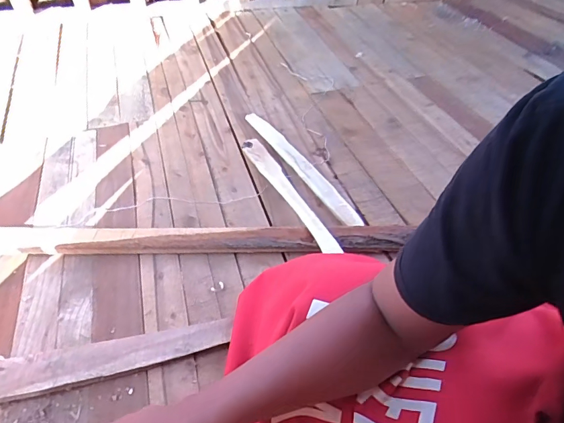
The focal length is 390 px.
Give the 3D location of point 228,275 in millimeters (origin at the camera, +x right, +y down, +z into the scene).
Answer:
(-97, 116, 715)

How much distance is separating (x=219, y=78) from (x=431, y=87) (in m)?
0.651

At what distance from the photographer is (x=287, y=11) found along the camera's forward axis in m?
1.588

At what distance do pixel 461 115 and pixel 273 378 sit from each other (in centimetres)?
97.4

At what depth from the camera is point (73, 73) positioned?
1.224 metres

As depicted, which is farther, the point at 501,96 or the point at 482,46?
the point at 482,46

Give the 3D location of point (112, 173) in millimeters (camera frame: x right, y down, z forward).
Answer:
(-392, -88, 912)

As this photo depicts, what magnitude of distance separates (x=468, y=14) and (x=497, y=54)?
0.399m

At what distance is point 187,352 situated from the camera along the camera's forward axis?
1.951 feet

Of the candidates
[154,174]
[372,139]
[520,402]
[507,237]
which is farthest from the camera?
[372,139]

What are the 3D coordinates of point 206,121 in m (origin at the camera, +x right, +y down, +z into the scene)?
(-0.205, -0.245, 1.070)

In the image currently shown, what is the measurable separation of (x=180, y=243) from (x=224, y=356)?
0.234 metres

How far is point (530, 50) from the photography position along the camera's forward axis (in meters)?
1.358

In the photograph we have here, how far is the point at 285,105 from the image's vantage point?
1.138 meters

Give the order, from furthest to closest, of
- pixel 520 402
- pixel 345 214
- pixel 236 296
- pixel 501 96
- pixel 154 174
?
pixel 501 96
pixel 154 174
pixel 345 214
pixel 236 296
pixel 520 402

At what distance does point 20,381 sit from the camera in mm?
562

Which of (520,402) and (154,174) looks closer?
(520,402)

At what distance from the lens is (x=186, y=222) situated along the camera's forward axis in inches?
31.94

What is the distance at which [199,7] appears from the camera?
154.7 cm

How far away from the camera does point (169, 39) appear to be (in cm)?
143.9

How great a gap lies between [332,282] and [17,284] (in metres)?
0.571

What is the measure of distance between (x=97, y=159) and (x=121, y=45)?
592 millimetres

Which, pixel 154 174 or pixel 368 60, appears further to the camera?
pixel 368 60
